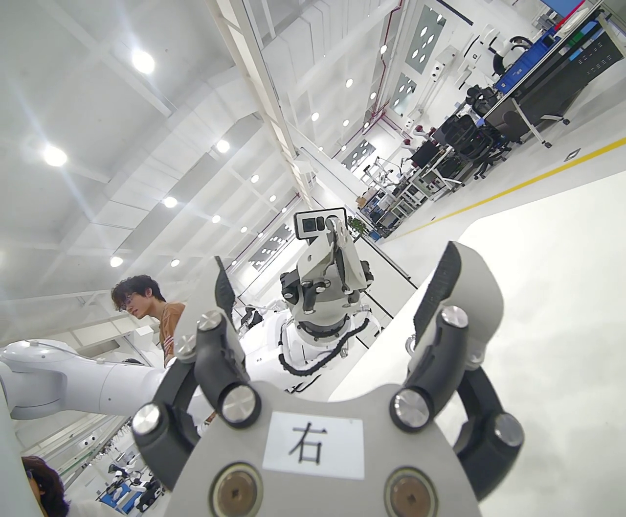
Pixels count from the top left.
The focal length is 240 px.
Input: Range to pixel column 453, row 122?
Output: Approx. 4.04 meters.
Input: What's the camera's distance to pixel column 330, row 21?
Output: Approx. 3.30 meters.
Input: Depth estimate for pixel column 143, row 135, please.
Output: Approx. 2.75 meters.
Input: Camera-to-pixel column 431, row 219 range?
Output: Approx. 4.56 meters.
Input: Give me the depth of pixel column 229, row 138.
Output: Approx. 3.98 meters.
